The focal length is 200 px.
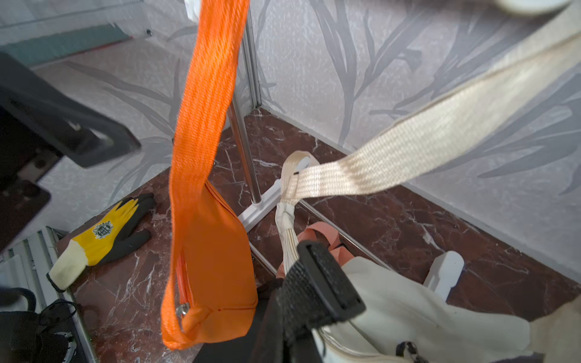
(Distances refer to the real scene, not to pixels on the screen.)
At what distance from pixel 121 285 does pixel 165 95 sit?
0.468 metres

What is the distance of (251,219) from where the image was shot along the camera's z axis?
0.483 metres

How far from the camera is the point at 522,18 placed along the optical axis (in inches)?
11.96

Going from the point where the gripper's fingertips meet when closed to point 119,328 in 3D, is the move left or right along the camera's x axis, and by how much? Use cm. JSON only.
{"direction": "left", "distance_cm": 31.8}

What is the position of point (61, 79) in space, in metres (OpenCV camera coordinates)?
(-0.468, -0.203, 0.429)

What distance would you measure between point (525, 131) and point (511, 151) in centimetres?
4.2

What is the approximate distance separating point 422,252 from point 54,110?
57.9 cm

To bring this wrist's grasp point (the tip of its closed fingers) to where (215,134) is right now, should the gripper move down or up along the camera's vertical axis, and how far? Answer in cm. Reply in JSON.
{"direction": "up", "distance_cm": 8.0}

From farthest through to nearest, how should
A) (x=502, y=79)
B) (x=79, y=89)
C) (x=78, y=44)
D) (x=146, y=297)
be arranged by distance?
(x=79, y=89) → (x=146, y=297) → (x=78, y=44) → (x=502, y=79)

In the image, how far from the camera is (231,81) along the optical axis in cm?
12.3

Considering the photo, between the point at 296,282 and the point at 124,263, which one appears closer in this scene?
the point at 296,282

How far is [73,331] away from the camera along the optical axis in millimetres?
390

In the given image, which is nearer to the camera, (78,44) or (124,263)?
(78,44)

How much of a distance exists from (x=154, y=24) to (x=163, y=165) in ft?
1.220

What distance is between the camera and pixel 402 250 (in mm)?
460

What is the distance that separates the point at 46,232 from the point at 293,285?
760 millimetres

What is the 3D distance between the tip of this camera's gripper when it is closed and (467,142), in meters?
0.100

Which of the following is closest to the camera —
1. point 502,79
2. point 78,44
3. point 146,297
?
point 502,79

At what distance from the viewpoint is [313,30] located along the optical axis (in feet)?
1.723

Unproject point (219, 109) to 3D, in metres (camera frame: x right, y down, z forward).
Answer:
(-0.040, -0.043, 0.127)

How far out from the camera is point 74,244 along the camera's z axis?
0.454 metres

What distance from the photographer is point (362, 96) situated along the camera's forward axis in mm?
540

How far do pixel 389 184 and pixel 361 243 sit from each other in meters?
0.408

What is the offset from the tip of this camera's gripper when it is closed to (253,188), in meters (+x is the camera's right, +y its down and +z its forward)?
(-0.066, -0.039, 0.341)

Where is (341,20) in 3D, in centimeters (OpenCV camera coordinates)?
(13.3, -34.8, 46.9)

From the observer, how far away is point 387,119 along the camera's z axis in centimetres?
52.8
